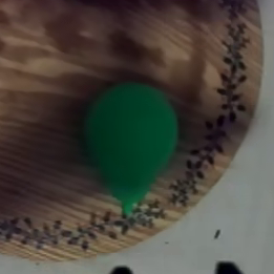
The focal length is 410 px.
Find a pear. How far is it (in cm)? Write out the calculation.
Pixel: (130, 137)
Opposite edges: (105, 91), (157, 175)
Size in pixels = √((157 − 105)² + (175 − 91)²) = 99 px
Physical size ≈ 6.3 cm
Depth = focal length × physical size / size in pixels = 410 × 6.3 / 99 = 26.1 cm
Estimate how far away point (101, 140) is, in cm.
24.6
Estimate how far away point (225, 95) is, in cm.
29.8
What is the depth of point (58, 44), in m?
0.260
